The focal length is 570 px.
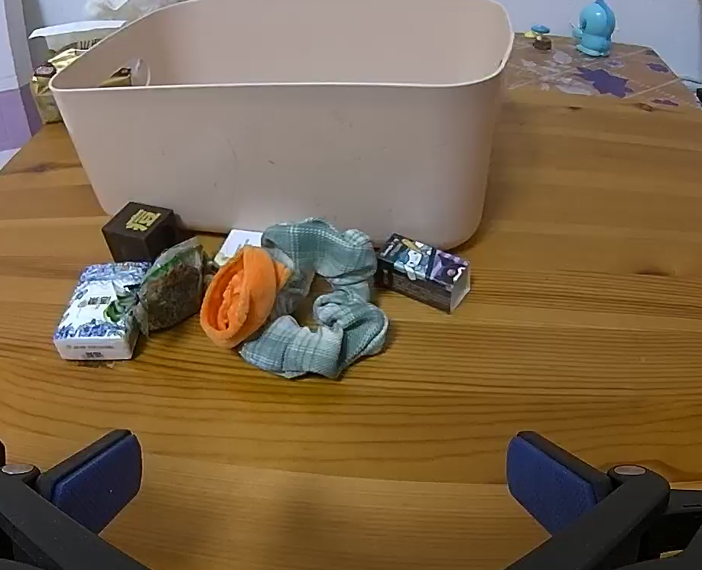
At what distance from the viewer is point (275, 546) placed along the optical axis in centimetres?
22.0

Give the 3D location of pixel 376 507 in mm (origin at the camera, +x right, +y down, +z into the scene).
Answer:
(11, 95, 231)

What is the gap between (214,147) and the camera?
308 millimetres

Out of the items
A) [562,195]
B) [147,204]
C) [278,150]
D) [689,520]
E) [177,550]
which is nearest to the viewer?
[689,520]

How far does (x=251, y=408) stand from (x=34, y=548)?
8.37 inches

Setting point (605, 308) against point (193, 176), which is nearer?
point (605, 308)

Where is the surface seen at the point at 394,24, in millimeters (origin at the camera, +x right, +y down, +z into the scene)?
(35, -208, 424)

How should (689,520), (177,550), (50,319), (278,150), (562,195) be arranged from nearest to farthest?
(689,520), (177,550), (278,150), (50,319), (562,195)

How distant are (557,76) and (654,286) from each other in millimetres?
328

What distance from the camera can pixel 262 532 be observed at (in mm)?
225

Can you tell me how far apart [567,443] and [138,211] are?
0.947 ft

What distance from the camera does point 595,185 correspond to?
0.400 meters

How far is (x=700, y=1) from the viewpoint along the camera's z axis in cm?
59.1

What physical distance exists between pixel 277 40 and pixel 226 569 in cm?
40.6

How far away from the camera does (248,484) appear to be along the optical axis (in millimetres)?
242

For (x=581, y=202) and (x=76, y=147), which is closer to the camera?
(x=76, y=147)

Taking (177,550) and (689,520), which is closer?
(689,520)

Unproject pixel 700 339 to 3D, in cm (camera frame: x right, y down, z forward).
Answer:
(20.1, 3.0, 28.3)

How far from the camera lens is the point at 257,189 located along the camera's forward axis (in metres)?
0.326

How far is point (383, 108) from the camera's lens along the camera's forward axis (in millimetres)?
270

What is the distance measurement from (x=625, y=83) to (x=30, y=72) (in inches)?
30.33

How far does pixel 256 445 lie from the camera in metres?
0.258

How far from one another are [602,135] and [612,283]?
19.8 centimetres
